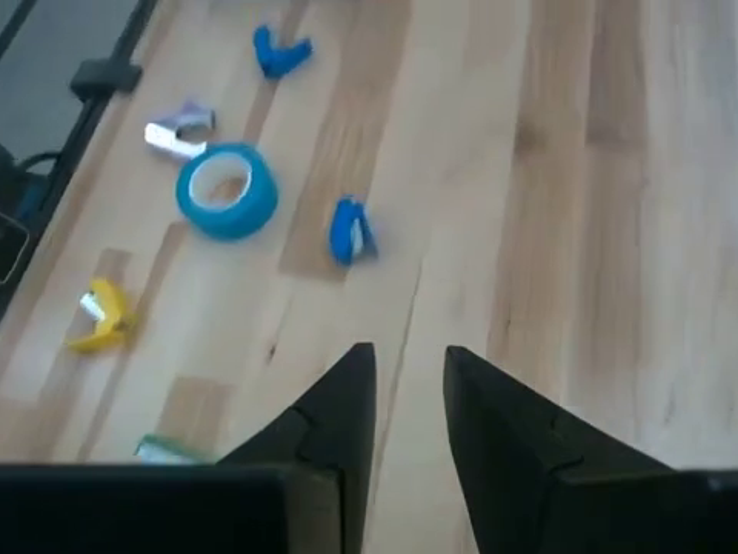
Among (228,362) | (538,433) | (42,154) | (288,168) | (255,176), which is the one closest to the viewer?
(538,433)

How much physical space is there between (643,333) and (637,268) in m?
0.038

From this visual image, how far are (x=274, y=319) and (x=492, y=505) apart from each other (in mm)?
242

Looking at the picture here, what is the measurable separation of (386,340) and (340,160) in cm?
13.2

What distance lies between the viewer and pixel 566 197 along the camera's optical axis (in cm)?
30.5

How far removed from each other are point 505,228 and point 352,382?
241mm

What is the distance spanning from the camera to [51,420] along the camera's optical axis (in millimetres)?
302

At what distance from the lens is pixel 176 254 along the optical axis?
33.5 centimetres

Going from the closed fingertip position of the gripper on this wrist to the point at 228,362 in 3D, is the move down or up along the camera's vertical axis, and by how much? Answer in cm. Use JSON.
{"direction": "down", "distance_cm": 3.2}

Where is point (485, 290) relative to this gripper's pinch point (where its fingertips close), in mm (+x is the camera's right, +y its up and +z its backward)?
(58, 11, -181)

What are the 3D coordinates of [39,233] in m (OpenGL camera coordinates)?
(-0.239, 0.032, -0.357)

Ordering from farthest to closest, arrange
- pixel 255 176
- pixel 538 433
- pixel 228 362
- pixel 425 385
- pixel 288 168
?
pixel 288 168 > pixel 255 176 > pixel 228 362 > pixel 425 385 > pixel 538 433

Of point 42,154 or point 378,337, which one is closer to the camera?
point 378,337

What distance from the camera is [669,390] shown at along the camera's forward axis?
254 millimetres

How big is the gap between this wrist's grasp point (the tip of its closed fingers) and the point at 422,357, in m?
0.175

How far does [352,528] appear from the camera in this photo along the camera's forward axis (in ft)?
0.232

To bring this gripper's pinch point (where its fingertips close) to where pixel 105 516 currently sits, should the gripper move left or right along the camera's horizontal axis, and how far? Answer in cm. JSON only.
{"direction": "left", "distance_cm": 2.8}

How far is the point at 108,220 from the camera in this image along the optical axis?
1.166ft

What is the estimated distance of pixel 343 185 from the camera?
0.335 m

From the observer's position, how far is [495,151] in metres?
0.326

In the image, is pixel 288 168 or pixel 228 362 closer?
pixel 228 362

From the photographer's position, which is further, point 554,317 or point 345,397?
point 554,317

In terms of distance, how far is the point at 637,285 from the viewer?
277mm

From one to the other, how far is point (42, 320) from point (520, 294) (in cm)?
31.0

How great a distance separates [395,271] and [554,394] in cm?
11.2

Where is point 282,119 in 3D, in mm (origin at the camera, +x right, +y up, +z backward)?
(-64, 115, -366)

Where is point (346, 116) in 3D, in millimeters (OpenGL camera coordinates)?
(-16, 115, -357)
